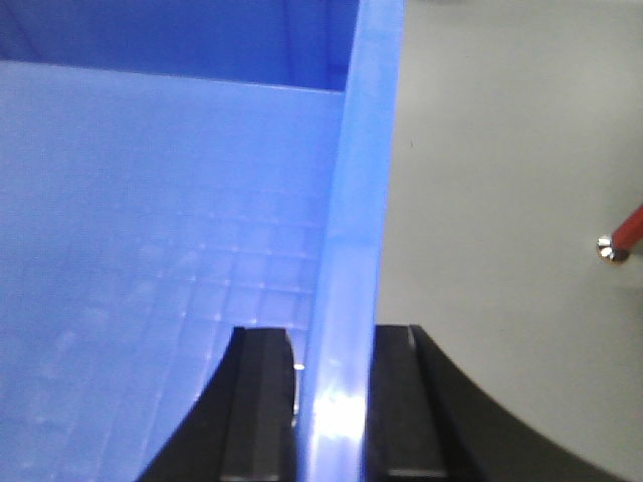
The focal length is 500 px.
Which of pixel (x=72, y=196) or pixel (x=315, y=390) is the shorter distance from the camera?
pixel (x=315, y=390)
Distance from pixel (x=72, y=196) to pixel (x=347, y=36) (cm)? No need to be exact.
~20 centimeters
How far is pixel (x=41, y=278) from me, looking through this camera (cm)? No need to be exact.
~29 centimeters
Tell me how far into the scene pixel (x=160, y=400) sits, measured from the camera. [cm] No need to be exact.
~26 centimeters
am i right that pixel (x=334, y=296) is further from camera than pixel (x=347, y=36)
no
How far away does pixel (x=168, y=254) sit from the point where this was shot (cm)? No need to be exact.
~29 centimeters
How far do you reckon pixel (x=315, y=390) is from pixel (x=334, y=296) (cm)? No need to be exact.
~3 centimeters
